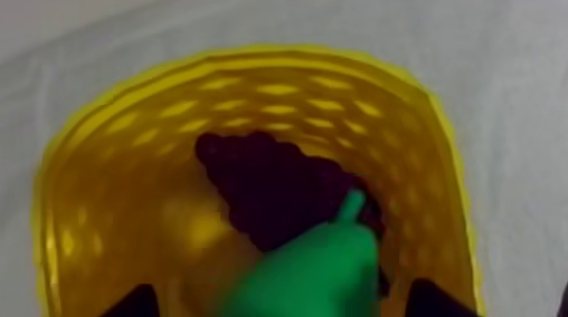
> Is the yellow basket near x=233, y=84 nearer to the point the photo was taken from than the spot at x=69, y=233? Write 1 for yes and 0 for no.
0
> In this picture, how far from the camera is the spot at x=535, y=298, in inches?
10.1
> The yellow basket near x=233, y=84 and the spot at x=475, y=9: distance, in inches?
8.3
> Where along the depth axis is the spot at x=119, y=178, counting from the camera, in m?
0.228
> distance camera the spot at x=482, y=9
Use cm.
30.1
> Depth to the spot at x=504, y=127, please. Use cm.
28.2
